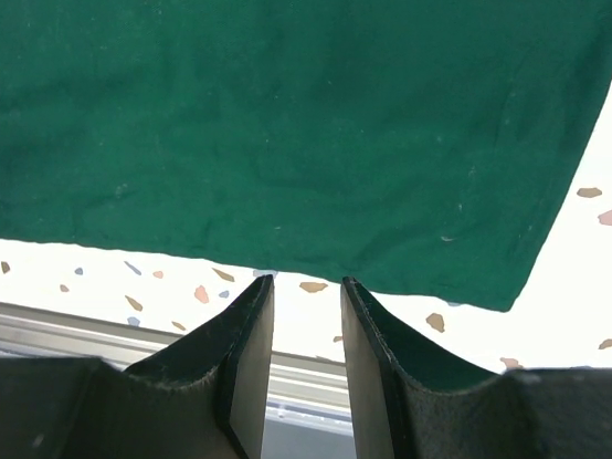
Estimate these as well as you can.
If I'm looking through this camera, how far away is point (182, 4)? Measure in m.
0.184
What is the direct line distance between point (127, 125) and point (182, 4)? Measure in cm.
7.0
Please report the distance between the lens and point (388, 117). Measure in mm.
195
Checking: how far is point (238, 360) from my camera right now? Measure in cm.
7.8
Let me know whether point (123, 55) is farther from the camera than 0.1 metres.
Yes.
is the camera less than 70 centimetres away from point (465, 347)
Yes.
